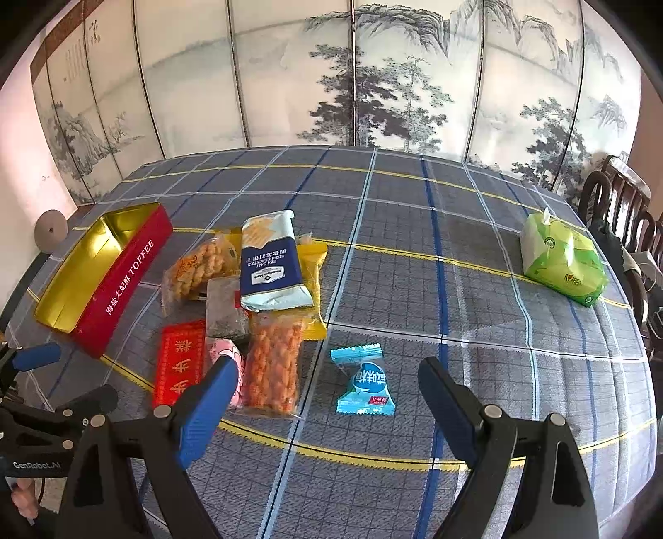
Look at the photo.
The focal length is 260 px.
Operator: Depth to the surface at (487,163), please.
(1) 86.1 cm
(2) 50.6 cm
(3) 146.7 cm
Robot: 1
Operator: Depth to the surface at (293,355), please.
(1) 13.3 cm
(2) 18.8 cm
(3) 6.7 cm
(4) 9.5 cm
Robot: 2
Operator: Depth to the surface at (135,392), please.
(1) 17.4 cm
(2) 25.3 cm
(3) 12.0 cm
Robot: 1
Operator: Depth to the surface at (363,396), please.
(1) 4.2 cm
(2) 8.3 cm
(3) 16.1 cm
Robot: 3
Operator: Depth to the surface at (145,309), please.
(1) 42.7 cm
(2) 13.3 cm
(3) 23.9 cm
Robot: 3
Operator: Depth to the surface at (209,455), please.
(1) 8.3 cm
(2) 14.7 cm
Robot: 2
